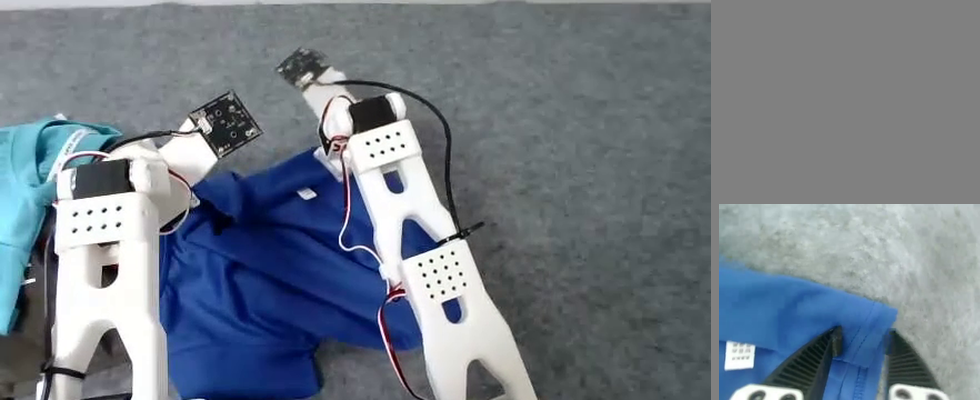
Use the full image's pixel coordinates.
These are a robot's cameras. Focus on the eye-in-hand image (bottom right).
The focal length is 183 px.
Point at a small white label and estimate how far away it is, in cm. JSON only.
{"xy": [739, 356], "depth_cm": 10.5}
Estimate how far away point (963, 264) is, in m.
0.128
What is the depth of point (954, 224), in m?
0.123
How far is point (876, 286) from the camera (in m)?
0.122
